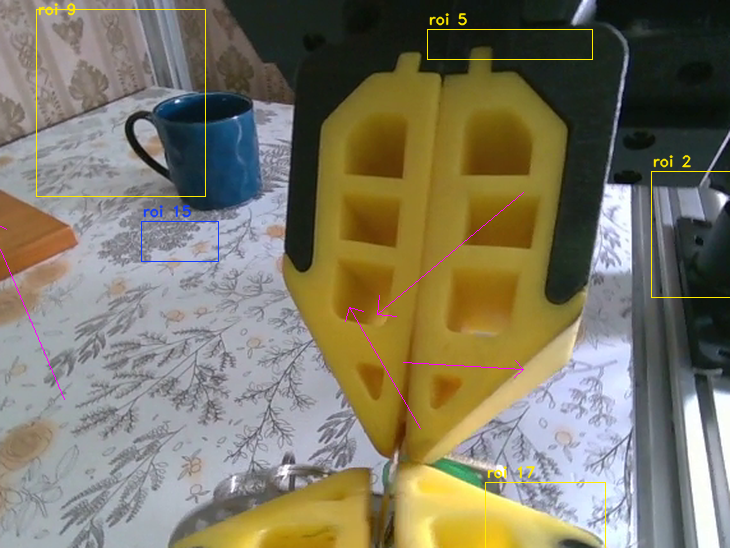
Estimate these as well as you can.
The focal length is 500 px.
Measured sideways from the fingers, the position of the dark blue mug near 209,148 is 14.5 cm to the left.
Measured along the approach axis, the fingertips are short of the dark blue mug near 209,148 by 37.7 cm.
